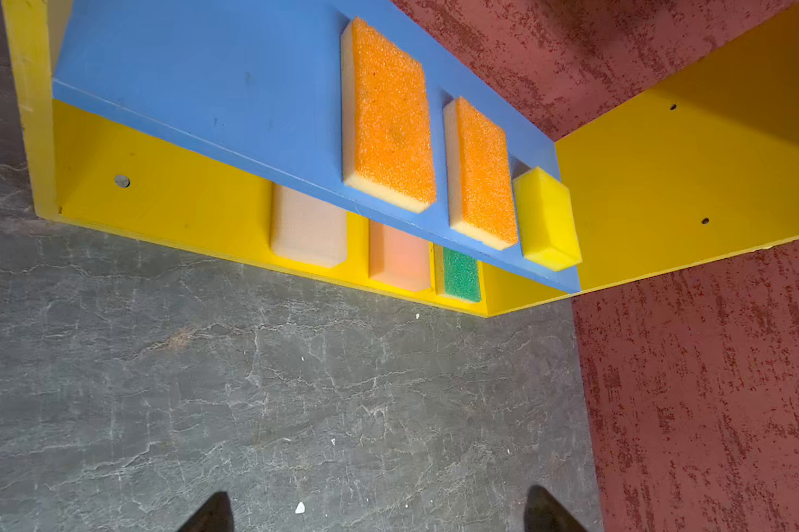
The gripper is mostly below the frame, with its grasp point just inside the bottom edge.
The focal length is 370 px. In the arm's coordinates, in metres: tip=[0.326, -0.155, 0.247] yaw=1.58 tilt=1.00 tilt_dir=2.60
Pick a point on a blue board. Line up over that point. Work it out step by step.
Blue board: pixel (203, 61)
Going straight down, the gripper lands at: (169, 464)
Offset right in the picture: about -0.043 m (measured in the arm's xy plane; from this camera angle, the point appears right of the landing spot)
Offset up in the picture: about 0.196 m
Picture right, in the arm's axes = (cos(yaw), sin(yaw)) = (cos(1.58), sin(1.58)) = (-0.009, 1.000)
Picture up, in the arm's axes = (-sin(yaw), cos(yaw)) = (-1.000, -0.009)
Move = offset right * picture right + offset up * picture up = -0.043 * (-0.009, 1.000) + 0.196 * (-1.000, -0.009) = (-0.196, -0.045) m
Target = tip + move = (0.326, -0.155) + (-0.196, -0.045) = (0.130, -0.200) m
Length of the move = sqrt((-0.196)^2 + (-0.045)^2) = 0.201 m
Lined up already (within 0.02 m)? 0.201 >= 0.02, so no
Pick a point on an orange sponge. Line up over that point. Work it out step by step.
Orange sponge: pixel (388, 156)
Going straight down, the gripper lands at: (169, 464)
Offset right in the picture: about 0.069 m
Offset up in the picture: about 0.181 m
Picture right, in the arm's axes = (cos(yaw), sin(yaw)) = (cos(1.58), sin(1.58)) = (-0.009, 1.000)
Picture up, in the arm's axes = (-sin(yaw), cos(yaw)) = (-1.000, -0.009)
Move = offset right * picture right + offset up * picture up = 0.069 * (-0.009, 1.000) + 0.181 * (-1.000, -0.009) = (-0.182, 0.067) m
Target = tip + move = (0.326, -0.155) + (-0.182, 0.067) = (0.144, -0.088) m
Length of the move = sqrt((-0.182)^2 + 0.067^2) = 0.194 m
Lined up already (within 0.02 m)? 0.194 >= 0.02, so no
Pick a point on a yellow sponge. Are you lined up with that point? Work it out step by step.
Yellow sponge: pixel (547, 235)
Going straight down, the gripper lands at: (169, 464)
Offset right in the picture: about 0.265 m
Offset up in the picture: about 0.188 m
Picture right, in the arm's axes = (cos(yaw), sin(yaw)) = (cos(1.58), sin(1.58)) = (-0.009, 1.000)
Picture up, in the arm's axes = (-sin(yaw), cos(yaw)) = (-1.000, -0.009)
Move = offset right * picture right + offset up * picture up = 0.265 * (-0.009, 1.000) + 0.188 * (-1.000, -0.009) = (-0.190, 0.263) m
Target = tip + move = (0.326, -0.155) + (-0.190, 0.263) = (0.136, 0.108) m
Length of the move = sqrt((-0.190)^2 + 0.263^2) = 0.324 m
Lined up (within 0.02 m)? 0.324 >= 0.02, so no
